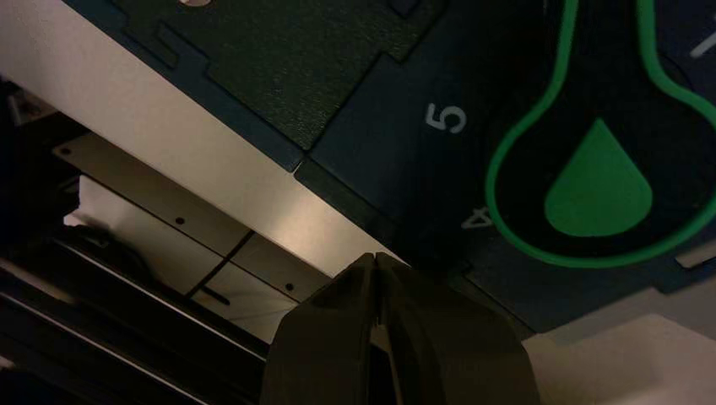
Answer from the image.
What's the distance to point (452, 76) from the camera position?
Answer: Point (452, 76) sits about 8.8 centimetres away.
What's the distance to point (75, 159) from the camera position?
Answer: Point (75, 159) sits about 39.2 centimetres away.
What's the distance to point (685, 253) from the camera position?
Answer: Point (685, 253) sits about 9.5 centimetres away.
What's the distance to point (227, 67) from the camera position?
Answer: Point (227, 67) sits about 10.3 centimetres away.
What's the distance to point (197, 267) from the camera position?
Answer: Point (197, 267) sits about 41.1 centimetres away.
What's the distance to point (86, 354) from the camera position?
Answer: Point (86, 354) sits about 25.9 centimetres away.
